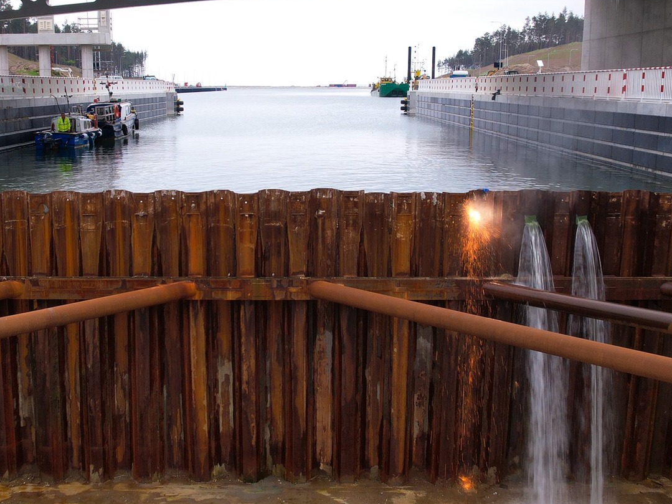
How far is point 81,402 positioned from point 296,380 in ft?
7.66

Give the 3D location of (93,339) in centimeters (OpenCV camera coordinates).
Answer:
(-260, 93, 765)

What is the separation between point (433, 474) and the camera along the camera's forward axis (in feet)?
26.7

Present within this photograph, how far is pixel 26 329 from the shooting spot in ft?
19.7

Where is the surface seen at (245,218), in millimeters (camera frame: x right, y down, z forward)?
(-984, -356, 7795)

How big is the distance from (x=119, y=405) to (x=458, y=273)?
13.0 feet

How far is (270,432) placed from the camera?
8095mm

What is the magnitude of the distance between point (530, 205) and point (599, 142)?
22259mm

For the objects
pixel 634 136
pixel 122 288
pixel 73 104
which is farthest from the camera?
pixel 73 104

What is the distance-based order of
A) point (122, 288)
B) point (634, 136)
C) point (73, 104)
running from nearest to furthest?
point (122, 288)
point (634, 136)
point (73, 104)

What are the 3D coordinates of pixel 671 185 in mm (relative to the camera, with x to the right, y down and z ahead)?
(8562, -1733, 19860)

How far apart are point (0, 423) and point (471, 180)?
18703mm

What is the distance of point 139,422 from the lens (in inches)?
308

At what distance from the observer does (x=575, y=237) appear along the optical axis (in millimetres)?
8375

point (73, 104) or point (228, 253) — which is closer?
point (228, 253)

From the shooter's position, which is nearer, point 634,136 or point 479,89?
point 634,136

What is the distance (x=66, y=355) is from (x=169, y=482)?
69.6 inches

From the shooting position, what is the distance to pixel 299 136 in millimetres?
46707

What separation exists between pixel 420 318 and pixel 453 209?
76.6 inches

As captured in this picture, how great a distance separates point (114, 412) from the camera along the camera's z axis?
7.83 metres

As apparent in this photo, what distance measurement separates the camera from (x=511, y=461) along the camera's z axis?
27.5 feet

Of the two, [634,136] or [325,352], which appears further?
[634,136]

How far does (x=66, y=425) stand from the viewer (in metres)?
7.83
